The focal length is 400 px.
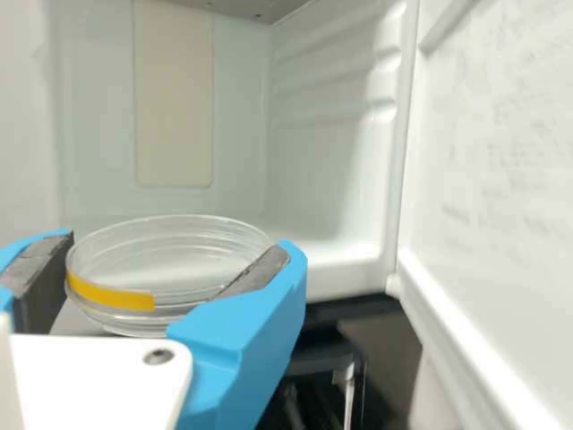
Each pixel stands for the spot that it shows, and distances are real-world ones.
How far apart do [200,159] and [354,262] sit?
1.023ft

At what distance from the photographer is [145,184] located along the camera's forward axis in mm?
540

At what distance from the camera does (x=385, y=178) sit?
0.361m

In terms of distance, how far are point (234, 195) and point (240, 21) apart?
0.245m

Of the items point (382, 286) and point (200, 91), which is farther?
point (200, 91)

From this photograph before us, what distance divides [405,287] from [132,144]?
379 mm

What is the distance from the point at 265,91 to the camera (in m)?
0.589

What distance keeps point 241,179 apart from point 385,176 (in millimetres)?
304

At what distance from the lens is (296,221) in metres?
0.541

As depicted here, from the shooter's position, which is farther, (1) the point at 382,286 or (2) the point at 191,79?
(2) the point at 191,79

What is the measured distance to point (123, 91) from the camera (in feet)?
1.648

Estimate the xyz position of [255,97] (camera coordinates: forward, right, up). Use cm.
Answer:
(58.6, -4.4, 17.0)

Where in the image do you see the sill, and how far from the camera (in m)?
[341, 273], 0.360 m

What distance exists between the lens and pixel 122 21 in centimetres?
48.8

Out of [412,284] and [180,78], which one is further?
[180,78]

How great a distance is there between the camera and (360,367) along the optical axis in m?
0.403

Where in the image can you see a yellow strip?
[109,294]

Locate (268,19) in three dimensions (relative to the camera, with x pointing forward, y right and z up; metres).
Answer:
(0.550, -0.024, 0.265)

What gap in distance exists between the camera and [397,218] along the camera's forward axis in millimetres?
361
